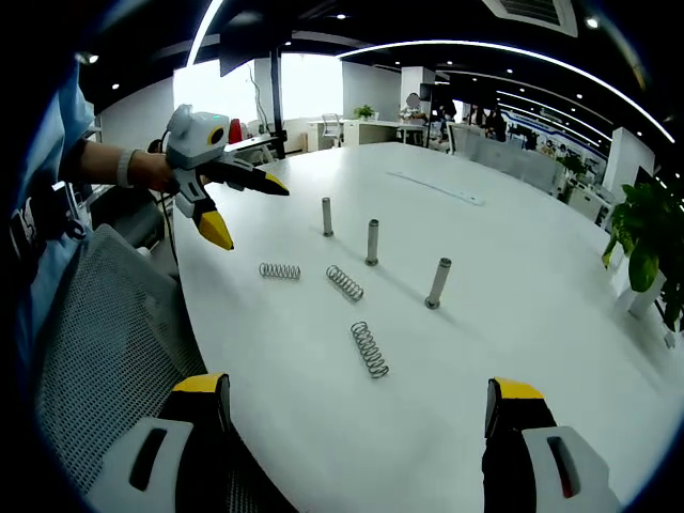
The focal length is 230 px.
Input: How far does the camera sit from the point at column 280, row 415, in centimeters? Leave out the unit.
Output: 14.3
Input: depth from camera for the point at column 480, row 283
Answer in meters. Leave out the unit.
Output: 0.252
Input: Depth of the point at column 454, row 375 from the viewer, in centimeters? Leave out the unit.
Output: 16.6
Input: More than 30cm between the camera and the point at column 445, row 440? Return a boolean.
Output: false
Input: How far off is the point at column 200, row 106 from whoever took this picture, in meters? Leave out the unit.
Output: 2.461
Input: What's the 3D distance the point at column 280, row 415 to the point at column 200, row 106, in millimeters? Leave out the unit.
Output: 4556
